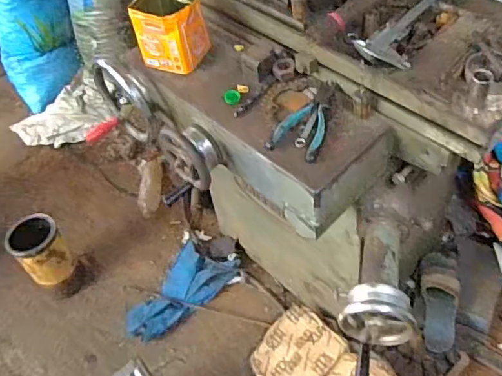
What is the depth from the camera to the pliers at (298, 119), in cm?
95.0
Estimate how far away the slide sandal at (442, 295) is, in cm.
150.0
